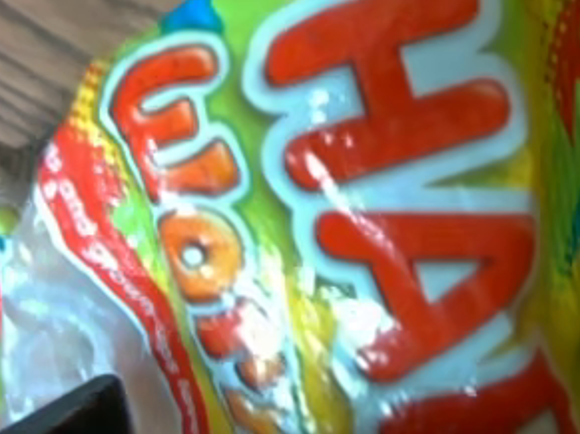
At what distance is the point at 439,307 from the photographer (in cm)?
6.1

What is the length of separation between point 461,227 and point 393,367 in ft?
0.05

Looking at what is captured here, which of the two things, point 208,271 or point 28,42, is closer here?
point 208,271

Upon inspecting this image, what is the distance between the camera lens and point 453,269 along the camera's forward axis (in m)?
0.06

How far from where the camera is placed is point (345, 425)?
6.6 cm

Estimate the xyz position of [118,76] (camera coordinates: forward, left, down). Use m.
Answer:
(0.076, 0.019, -0.016)

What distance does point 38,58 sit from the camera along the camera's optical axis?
5.74 inches

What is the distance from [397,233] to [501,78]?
0.058 feet

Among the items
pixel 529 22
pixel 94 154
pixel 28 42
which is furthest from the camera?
pixel 28 42

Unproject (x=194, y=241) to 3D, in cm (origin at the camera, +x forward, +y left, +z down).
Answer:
(7.3, 1.0, 0.3)

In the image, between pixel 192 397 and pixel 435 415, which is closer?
pixel 435 415

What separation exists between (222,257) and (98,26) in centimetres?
8.1

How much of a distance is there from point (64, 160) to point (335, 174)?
3.9 cm

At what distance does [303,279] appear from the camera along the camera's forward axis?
0.218ft

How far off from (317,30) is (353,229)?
20mm

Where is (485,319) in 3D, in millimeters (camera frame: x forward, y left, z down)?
(60, -19, 10)

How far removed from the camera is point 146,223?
0.258 ft

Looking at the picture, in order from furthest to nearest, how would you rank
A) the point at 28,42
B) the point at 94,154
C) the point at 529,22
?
the point at 28,42
the point at 94,154
the point at 529,22

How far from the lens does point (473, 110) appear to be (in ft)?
0.19

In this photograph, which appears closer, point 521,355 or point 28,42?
point 521,355

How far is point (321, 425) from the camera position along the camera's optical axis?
0.221ft

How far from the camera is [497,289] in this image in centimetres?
5.9

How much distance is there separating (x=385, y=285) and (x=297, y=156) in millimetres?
15
